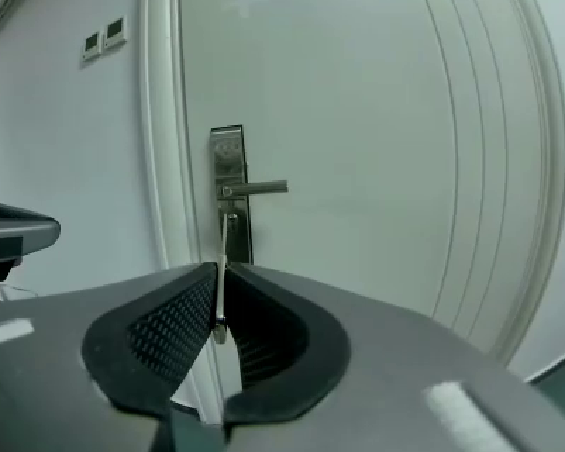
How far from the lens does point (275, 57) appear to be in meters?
0.320

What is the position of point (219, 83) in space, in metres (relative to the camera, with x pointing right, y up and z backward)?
(-0.116, 0.279, -0.343)

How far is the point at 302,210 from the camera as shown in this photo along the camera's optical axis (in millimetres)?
420

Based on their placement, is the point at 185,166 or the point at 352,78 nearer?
the point at 352,78

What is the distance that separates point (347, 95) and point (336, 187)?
17.2cm

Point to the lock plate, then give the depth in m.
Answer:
[228,182], 0.402 m

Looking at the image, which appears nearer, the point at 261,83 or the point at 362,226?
the point at 261,83

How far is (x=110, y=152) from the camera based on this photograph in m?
0.415

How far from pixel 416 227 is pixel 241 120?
0.402m

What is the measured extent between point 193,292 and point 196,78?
0.436 m

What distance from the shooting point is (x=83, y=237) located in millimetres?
522

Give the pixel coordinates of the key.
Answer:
(221,242)

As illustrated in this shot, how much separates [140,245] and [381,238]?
0.569 m

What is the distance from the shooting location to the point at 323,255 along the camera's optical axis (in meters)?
0.448

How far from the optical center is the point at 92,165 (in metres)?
0.432

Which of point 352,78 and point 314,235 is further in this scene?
point 314,235

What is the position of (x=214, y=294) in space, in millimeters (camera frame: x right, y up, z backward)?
(-33, -37, -108)

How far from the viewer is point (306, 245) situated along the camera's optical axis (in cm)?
44.4

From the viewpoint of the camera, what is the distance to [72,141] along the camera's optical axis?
41.2 cm
